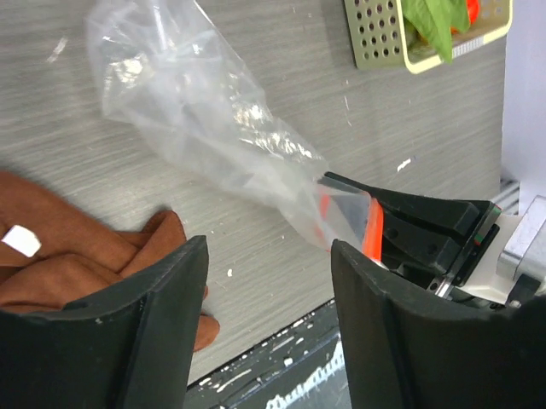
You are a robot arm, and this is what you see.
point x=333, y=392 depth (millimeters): 541
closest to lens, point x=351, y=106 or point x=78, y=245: point x=78, y=245
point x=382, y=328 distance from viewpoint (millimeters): 80
